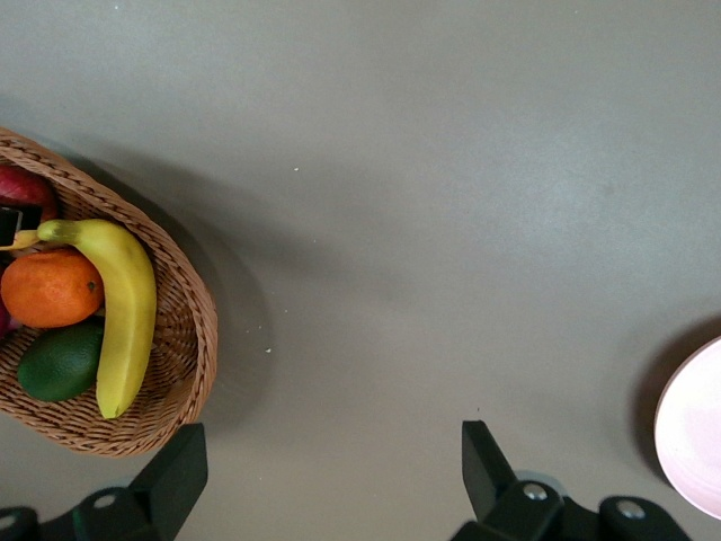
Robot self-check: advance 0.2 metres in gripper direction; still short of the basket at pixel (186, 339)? yes
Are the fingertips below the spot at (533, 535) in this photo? No.
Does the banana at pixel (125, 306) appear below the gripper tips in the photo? No.
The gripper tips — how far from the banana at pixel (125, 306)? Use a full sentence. The distance from the fingertips to the banana at pixel (125, 306) is 30.0 centimetres.
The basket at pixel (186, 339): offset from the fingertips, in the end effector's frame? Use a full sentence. The fingertips will meet the basket at pixel (186, 339) after a gripper-frame move of 16.0 centimetres left, 3.7 centimetres down and 26.2 centimetres forward.
